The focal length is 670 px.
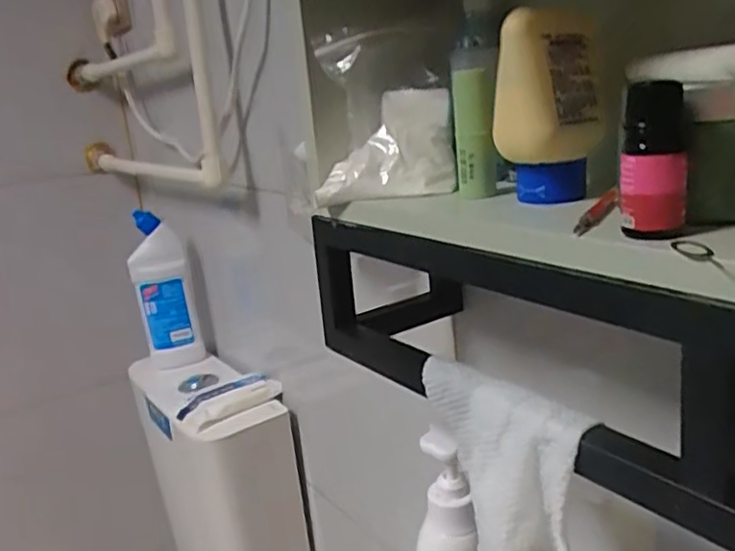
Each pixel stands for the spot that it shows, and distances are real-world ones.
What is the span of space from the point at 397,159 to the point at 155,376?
82.0cm

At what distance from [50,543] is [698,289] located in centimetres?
161.2

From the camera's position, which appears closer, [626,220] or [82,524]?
[626,220]

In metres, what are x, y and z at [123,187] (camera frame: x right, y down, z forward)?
(-0.417, -0.151, 1.168)

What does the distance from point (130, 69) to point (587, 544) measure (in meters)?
0.912

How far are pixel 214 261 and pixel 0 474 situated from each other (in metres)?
0.808

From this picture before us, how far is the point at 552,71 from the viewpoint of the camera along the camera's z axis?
327mm

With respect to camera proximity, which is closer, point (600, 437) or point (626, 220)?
point (626, 220)

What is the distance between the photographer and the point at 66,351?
137.5cm

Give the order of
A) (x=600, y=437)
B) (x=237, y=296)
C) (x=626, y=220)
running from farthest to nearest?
(x=237, y=296)
(x=600, y=437)
(x=626, y=220)

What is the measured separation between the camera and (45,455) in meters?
1.444

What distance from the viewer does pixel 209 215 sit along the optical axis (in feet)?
3.466

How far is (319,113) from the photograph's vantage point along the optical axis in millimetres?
498

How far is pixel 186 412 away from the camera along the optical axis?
2.987 ft

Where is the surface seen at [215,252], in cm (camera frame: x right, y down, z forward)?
(-24.2, -3.6, 108.0)

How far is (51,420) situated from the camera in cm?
143.0

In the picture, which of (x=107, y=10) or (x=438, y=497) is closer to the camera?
(x=438, y=497)

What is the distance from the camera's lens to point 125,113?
3.965 ft

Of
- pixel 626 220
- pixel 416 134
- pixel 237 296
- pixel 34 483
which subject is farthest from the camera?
pixel 34 483

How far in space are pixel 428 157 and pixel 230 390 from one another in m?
0.613

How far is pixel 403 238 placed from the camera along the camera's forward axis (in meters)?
0.391

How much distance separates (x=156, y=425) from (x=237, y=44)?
20.94 inches

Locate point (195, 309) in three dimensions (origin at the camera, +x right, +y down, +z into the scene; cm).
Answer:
(-27.7, 5.5, 109.6)
